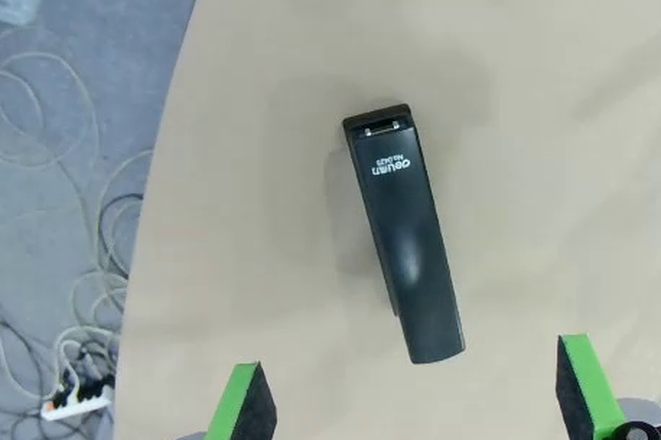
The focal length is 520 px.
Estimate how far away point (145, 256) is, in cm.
26.8
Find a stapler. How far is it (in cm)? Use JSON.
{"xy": [406, 234], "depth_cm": 22.0}
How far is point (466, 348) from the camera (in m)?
0.323
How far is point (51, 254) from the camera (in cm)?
121.8
